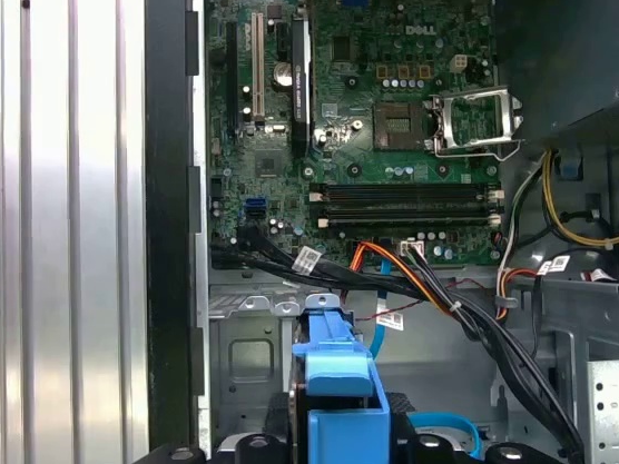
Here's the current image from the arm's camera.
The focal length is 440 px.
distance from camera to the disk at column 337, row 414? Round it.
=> 11 centimeters
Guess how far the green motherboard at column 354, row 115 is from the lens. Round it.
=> 37 centimeters
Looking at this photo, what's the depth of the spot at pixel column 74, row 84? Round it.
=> 38 centimeters
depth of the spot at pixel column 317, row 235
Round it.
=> 36 centimeters
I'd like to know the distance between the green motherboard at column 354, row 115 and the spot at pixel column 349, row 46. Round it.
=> 6 centimeters
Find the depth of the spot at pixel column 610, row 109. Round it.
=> 27 centimeters
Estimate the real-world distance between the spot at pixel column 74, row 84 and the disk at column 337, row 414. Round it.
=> 38 centimeters
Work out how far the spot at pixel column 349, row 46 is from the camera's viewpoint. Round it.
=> 38 centimeters
